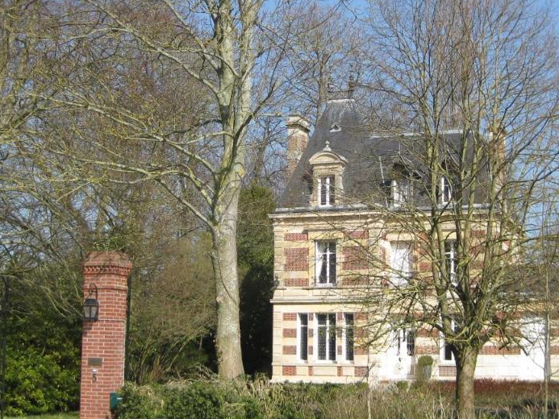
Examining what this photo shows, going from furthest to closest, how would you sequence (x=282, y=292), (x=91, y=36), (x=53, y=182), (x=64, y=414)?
(x=282, y=292), (x=64, y=414), (x=91, y=36), (x=53, y=182)

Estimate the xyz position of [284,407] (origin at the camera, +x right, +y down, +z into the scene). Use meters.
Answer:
(0.08, 2.87, 13.18)

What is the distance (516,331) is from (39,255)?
41.3 ft

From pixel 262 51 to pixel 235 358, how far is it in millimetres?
5674

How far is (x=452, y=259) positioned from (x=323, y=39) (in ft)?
16.6

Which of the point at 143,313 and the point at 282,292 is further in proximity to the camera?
the point at 282,292

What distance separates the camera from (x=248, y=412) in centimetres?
1333

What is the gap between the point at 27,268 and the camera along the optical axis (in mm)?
23484

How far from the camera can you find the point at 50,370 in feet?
82.0

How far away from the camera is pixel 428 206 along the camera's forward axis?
69.8ft

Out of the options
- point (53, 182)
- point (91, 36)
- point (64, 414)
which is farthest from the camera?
point (64, 414)

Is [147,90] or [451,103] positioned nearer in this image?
[451,103]

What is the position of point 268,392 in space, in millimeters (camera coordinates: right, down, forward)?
(-163, 2734, 13624)

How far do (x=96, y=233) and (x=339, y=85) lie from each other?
23.6 feet

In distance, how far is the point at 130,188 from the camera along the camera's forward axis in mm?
23472

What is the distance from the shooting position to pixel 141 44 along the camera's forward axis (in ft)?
58.2

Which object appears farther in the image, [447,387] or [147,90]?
[447,387]

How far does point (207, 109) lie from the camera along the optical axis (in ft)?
76.2

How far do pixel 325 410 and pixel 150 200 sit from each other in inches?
460

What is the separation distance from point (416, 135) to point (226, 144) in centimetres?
386

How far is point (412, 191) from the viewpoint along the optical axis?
1936 centimetres

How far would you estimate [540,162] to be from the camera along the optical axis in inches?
678

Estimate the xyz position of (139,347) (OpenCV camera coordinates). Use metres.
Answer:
(-3.96, 3.91, 25.99)
